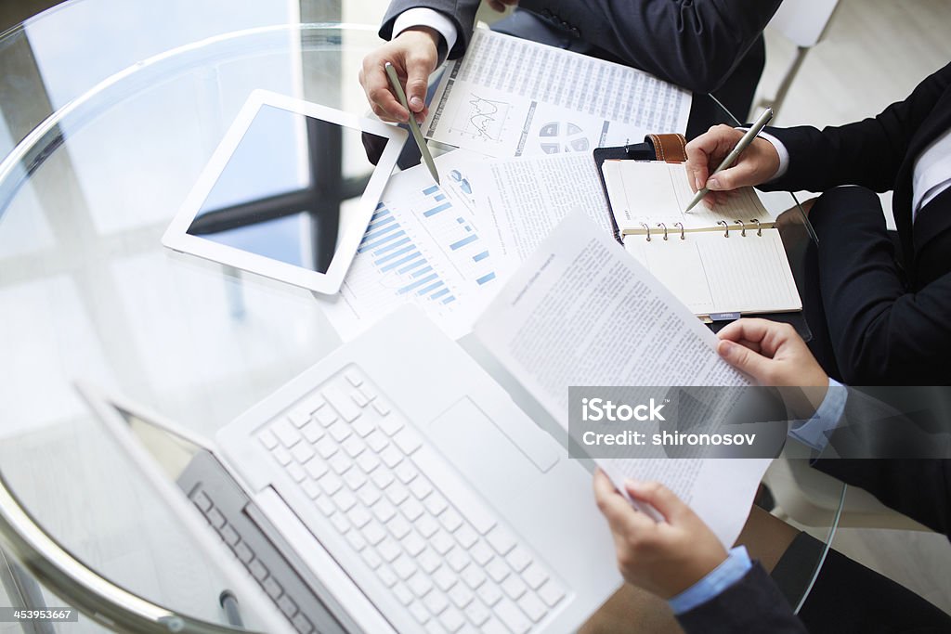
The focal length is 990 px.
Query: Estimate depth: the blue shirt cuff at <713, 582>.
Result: 72.2 centimetres
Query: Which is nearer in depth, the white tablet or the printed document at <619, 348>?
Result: the printed document
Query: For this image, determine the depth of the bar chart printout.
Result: 87.9 centimetres
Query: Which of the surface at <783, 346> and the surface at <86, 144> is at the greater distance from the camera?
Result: the surface at <86, 144>
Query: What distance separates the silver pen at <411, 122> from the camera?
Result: 93.3 centimetres
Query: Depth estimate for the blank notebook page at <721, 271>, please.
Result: 87.4 centimetres
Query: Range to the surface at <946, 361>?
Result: 85.2 centimetres
